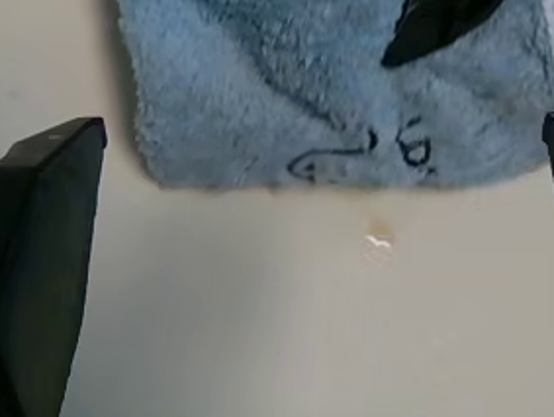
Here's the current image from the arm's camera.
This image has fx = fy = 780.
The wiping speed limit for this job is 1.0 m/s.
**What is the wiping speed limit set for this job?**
The wiping speed limit is 1.0 m/s.

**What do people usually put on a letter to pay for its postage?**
A stamp

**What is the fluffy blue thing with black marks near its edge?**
A cloth or towel

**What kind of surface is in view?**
A smooth, pale surface

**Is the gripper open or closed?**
The gripper is open.

**Q: distance between point 122,277 and the rag @ 271,30?**
8.3 cm

